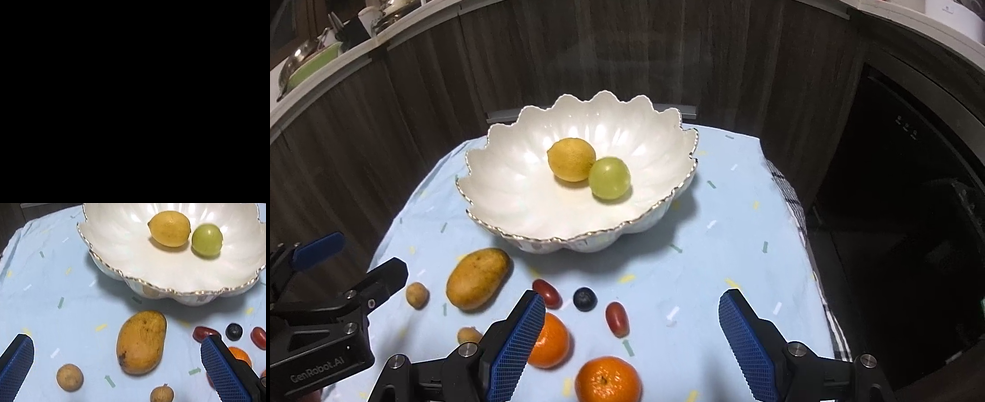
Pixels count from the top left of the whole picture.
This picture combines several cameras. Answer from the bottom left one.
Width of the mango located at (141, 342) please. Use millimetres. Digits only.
47
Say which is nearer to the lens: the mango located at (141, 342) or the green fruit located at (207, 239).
mango
